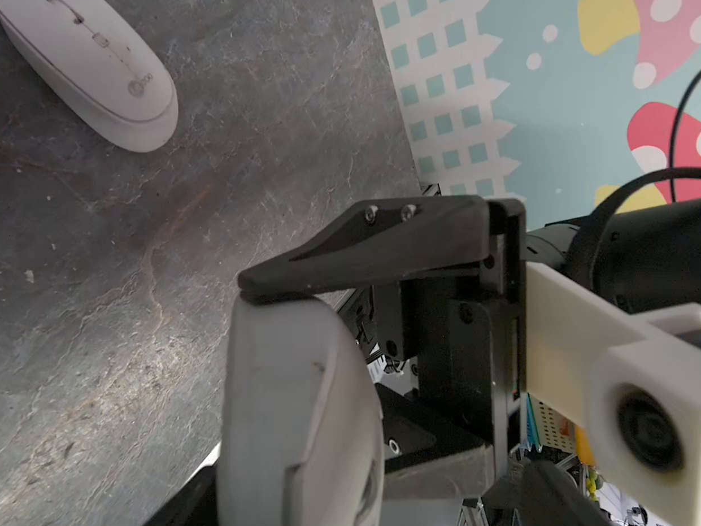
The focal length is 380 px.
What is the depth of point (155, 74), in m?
0.237
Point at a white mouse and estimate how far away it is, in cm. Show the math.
Location: (86, 57)
Edge pixels: (52, 89), (124, 20)
Span in the image = sqrt((124 - 52)**2 + (89 - 20)**2) = 100 px
Physical span ~ 5.7 cm
Depth = focal length * physical span / span in the image = 380 * 5.7 / 100 = 21.7 cm
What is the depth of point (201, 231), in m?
0.291
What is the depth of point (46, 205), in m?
0.211
